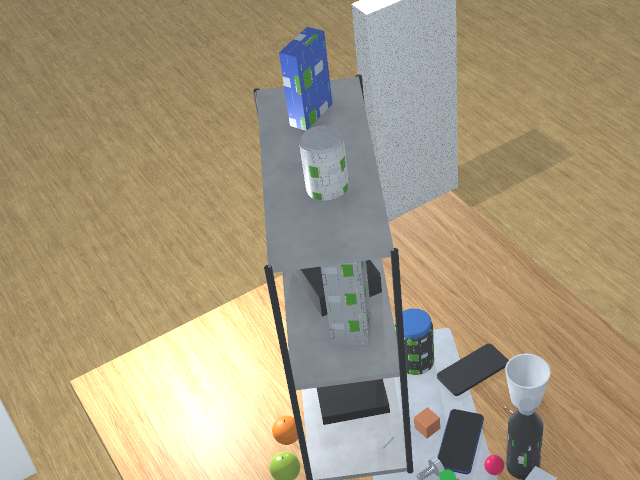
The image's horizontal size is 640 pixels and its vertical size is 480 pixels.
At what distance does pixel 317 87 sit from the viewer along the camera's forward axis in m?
1.81

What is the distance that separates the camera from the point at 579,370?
213.2 centimetres

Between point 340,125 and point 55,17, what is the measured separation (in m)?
3.49

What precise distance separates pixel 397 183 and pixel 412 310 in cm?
138.4

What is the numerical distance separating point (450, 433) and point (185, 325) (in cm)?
69.7

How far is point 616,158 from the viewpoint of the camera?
12.083 feet

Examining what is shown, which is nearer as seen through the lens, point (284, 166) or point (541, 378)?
point (284, 166)

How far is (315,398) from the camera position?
2.13 meters

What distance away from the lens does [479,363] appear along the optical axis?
7.096 ft

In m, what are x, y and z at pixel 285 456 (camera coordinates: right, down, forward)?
(-0.069, 0.436, 1.980)

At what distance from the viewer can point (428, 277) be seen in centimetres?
238.2

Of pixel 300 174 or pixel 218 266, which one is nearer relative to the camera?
pixel 300 174

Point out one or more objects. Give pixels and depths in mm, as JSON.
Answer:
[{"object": "box", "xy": [306, 78], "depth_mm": 1767}, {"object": "cup", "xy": [527, 376], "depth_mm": 2095}]

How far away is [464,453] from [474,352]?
0.27 m

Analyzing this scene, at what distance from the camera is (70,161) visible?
4.02 meters

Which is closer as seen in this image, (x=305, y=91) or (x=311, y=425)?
(x=305, y=91)

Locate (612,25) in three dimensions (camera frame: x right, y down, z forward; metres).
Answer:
(1.291, -0.946, 4.341)

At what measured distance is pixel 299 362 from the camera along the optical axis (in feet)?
5.96
